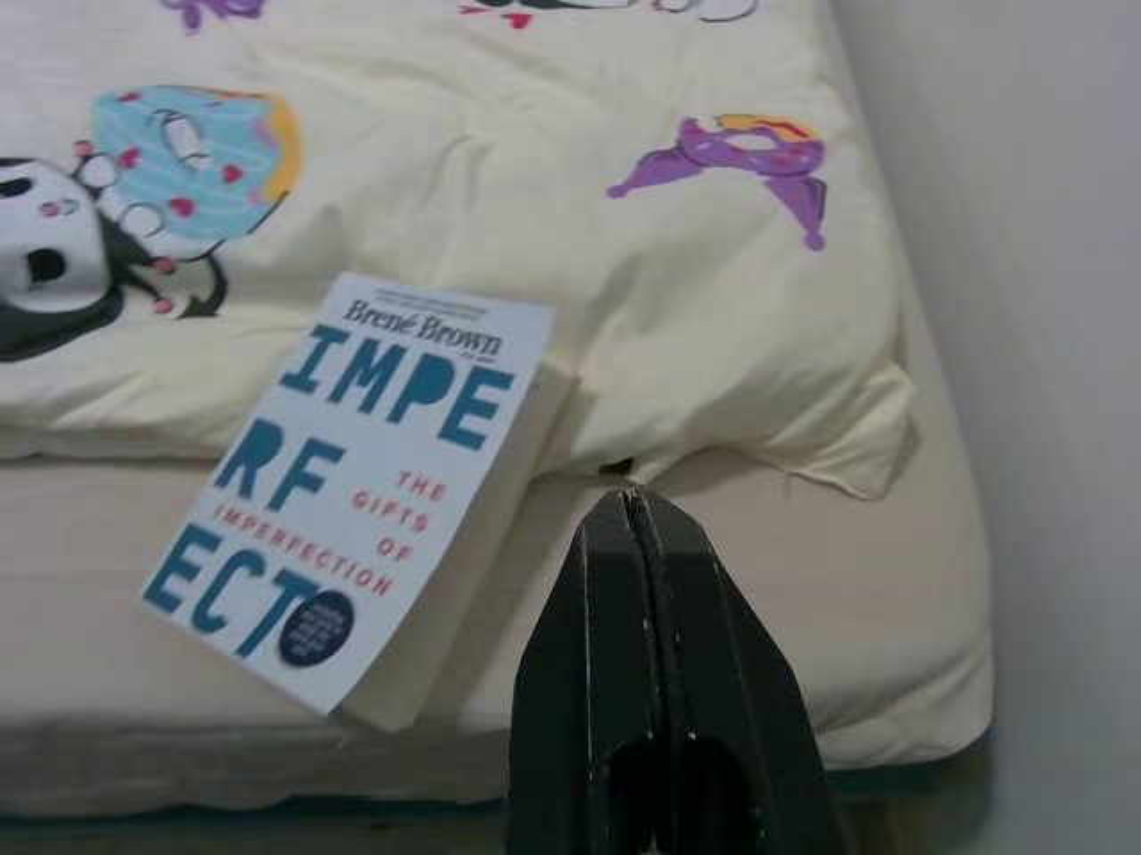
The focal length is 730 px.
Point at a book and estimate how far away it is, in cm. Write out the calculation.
Location: (323, 524)
Endpoints: (264, 677), (491, 300)
Span in the image = sqrt((491 - 264)**2 + (677 - 300)**2) = 440 px
Real span ~ 19.5 cm
Depth = focal length * real span / span in the image = 730 * 19.5 / 440 = 32.4 cm
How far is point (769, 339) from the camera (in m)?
0.368
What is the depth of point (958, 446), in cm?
41.9
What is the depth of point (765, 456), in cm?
39.3
